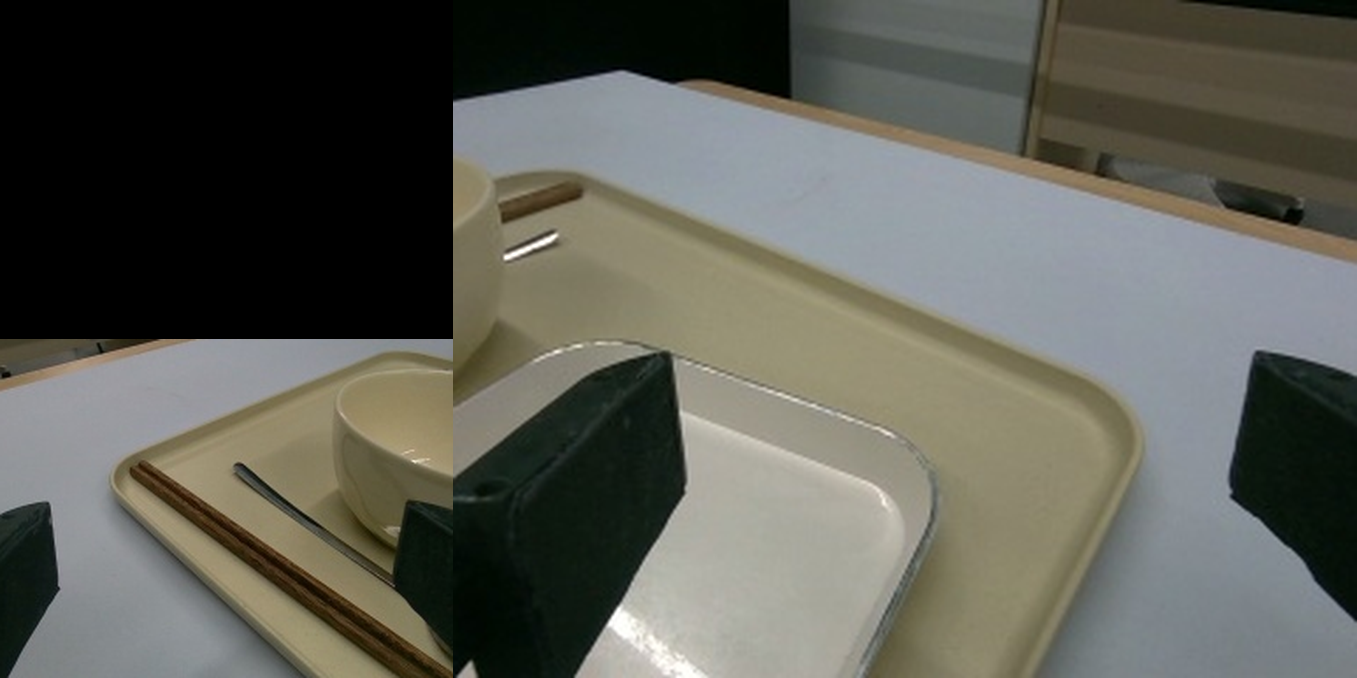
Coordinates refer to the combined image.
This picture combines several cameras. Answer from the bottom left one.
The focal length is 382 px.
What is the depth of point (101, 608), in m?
0.17
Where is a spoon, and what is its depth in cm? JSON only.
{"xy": [309, 524], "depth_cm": 21.0}
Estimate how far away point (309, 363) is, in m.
0.43
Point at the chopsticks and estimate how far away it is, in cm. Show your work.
Position in the image: (267, 568)
Endpoints: (301, 603), (317, 580)
Apparent span = sqrt((317 - 301)^2 + (603 - 580)^2) = 28 px
Actual span ≈ 1.2 cm
Depth = focal length * actual span / apparent span = 382 * 1.2 / 28 = 16.4 cm
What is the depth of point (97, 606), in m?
0.17
